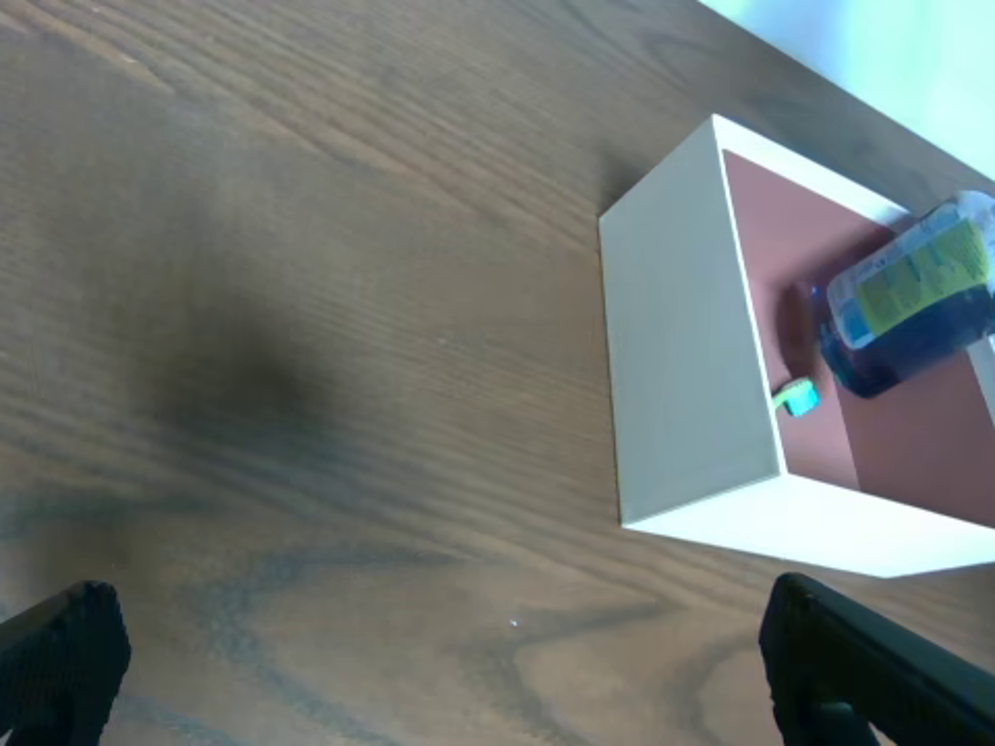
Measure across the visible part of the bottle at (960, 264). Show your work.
Actual size ≈ 6.9 cm
Edges: (935, 213), (994, 332)
Size in the image = sqrt((994 - 935)^2 + (332 - 213)^2) = 133 px
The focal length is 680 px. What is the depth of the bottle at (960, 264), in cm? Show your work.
Distance from the camera = focal length * actual size / size in the image = 680 * 6.9 / 133 = 35.3 cm
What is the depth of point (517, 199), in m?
0.38
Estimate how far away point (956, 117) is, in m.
0.65
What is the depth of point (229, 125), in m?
0.32
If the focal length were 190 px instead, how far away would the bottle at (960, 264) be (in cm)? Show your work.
Distance from the camera = focal length * actual size / size in the image = 190 * 6.9 / 133 = 9.9 cm
